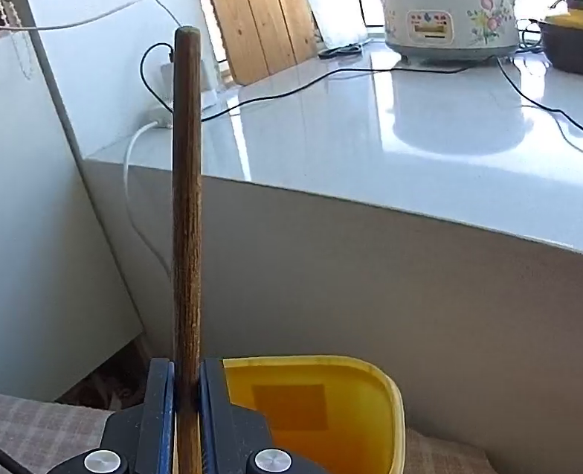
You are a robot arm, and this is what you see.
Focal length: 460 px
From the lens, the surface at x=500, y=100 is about 52 cm away.
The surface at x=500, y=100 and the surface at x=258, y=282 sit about 38 cm from each other.
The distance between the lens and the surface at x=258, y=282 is 46 cm.
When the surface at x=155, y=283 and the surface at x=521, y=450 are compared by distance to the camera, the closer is the surface at x=521, y=450.
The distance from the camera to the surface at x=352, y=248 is 37 cm.
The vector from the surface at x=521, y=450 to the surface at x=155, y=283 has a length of 49 cm.
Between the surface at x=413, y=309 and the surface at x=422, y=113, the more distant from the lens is the surface at x=422, y=113.
